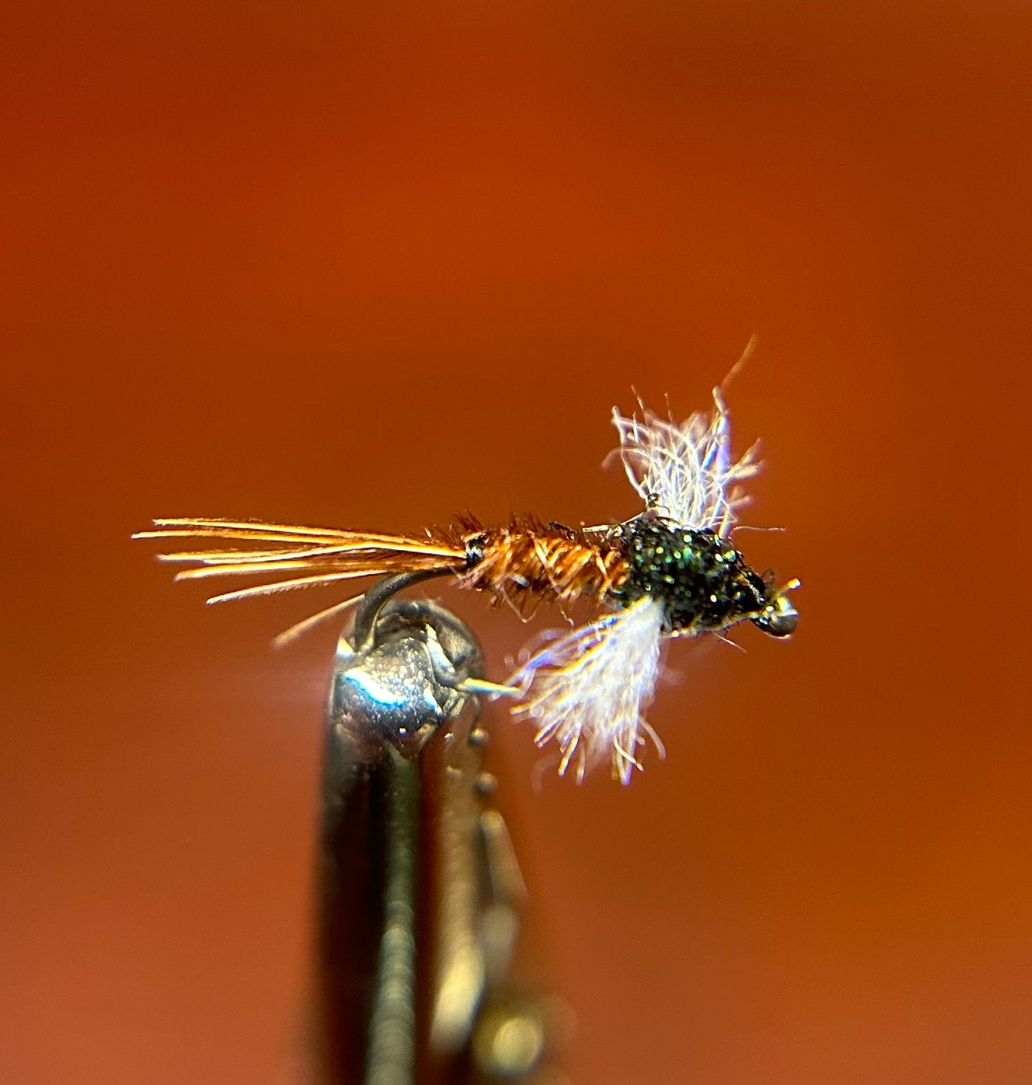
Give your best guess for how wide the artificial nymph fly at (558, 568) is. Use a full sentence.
The artificial nymph fly at (558, 568) has a width of 0.7 cm.
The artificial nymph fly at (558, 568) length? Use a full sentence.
Lengthwise, the artificial nymph fly at (558, 568) comes in at around 1.1 cm.
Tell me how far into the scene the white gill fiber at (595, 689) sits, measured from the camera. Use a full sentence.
In this image, the depth of the white gill fiber at (595, 689) is roughly 2.7 cm.
